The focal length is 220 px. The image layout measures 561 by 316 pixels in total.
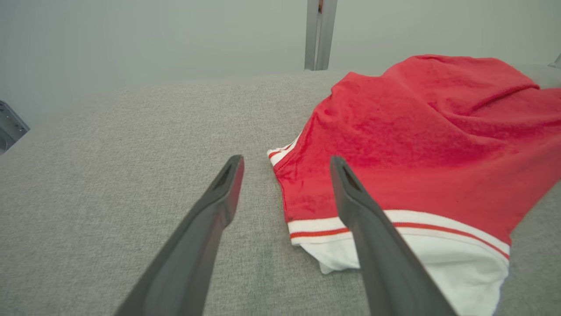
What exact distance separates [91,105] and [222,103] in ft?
0.701

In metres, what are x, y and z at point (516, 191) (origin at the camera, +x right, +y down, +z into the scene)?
(0.202, 0.036, 0.173)

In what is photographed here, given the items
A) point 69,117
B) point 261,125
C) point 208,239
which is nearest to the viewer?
point 208,239

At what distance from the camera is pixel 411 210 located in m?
0.158

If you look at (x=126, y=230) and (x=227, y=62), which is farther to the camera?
(x=227, y=62)

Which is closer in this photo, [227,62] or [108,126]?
[108,126]

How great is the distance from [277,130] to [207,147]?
3.12 inches

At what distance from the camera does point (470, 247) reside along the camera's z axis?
0.135 m

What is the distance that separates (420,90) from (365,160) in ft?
0.445

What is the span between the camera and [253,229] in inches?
6.46

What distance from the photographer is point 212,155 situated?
220mm

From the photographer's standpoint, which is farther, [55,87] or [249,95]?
[55,87]

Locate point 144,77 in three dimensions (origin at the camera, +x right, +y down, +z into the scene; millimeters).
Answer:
(-418, -223, 648)

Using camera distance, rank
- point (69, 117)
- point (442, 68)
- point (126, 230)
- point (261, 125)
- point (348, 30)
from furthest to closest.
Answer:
point (348, 30)
point (69, 117)
point (442, 68)
point (261, 125)
point (126, 230)

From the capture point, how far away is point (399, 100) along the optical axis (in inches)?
8.29

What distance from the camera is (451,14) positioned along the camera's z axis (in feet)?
2.016

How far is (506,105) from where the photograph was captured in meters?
0.231

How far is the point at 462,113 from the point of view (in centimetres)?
23.0

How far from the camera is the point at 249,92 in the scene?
318 millimetres

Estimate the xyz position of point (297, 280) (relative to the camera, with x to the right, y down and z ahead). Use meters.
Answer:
(0.011, 0.087, 0.141)

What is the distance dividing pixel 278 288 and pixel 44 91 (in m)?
0.927

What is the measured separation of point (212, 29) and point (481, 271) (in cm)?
69.2

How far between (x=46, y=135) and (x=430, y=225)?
443mm
